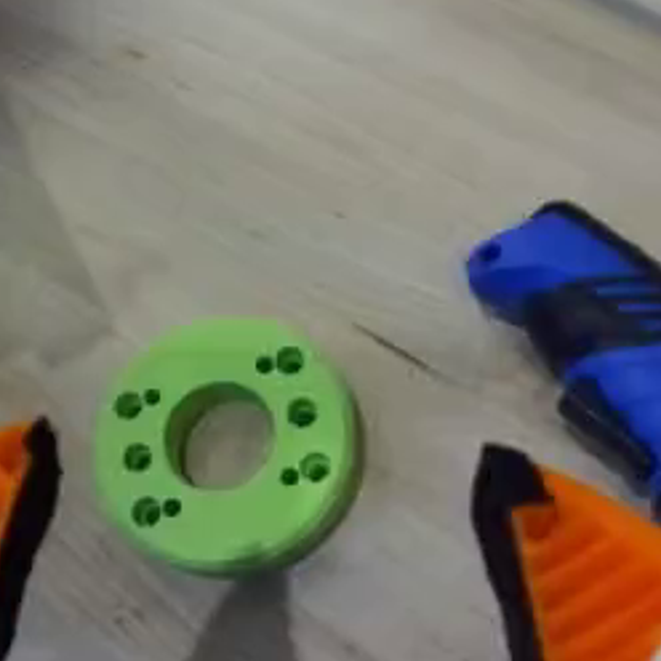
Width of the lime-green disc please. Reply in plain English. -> The lime-green disc is approximately 8.9 cm in width.
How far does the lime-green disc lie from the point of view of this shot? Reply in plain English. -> The camera's distance to the lime-green disc comes out to 31.0 cm.
